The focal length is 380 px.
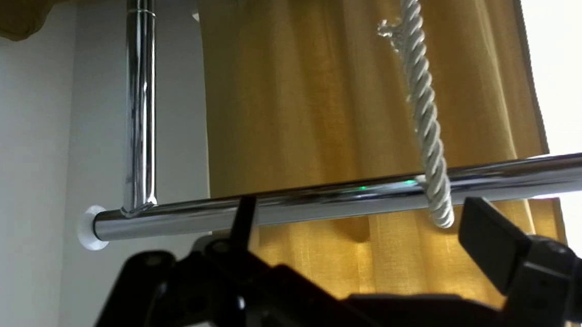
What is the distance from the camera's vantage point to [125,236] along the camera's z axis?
0.30m

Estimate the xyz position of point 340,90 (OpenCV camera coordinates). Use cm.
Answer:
(15.2, -22.5, 116.7)

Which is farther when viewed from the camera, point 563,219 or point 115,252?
point 115,252

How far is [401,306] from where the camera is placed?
0.304 ft

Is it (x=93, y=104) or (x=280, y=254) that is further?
(x=93, y=104)

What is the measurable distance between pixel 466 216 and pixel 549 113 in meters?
1.00

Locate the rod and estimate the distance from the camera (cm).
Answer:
(326, 203), 26.2 cm

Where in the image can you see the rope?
(425, 100)

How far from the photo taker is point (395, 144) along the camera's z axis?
1.04m

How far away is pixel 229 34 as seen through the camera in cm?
129.4

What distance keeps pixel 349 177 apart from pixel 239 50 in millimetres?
567

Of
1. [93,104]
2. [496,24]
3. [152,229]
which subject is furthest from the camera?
[93,104]

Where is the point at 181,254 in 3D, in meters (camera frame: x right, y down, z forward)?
(-0.399, 0.333, 1.365)

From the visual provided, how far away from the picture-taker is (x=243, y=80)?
4.038ft

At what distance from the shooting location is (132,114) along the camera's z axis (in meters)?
0.32

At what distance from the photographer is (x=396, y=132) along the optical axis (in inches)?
41.44

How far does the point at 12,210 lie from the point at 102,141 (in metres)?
0.41

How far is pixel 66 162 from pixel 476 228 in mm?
1761

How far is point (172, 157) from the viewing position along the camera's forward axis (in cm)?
145.6
